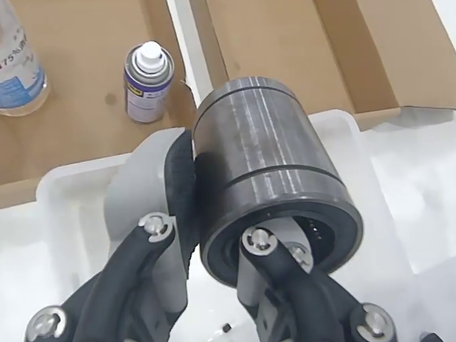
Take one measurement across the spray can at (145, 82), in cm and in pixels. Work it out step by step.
True size ≈ 4.3 cm
Opposite edges: (124, 82), (171, 82)
Size in the image = 171 - 124 = 47 px
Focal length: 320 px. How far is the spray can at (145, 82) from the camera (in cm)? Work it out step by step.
Distance = focal length · true size / size in the image = 320 · 4.3 / 47 = 29.3 cm
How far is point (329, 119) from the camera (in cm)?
32.0
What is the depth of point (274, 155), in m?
0.11
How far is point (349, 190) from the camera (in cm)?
33.8
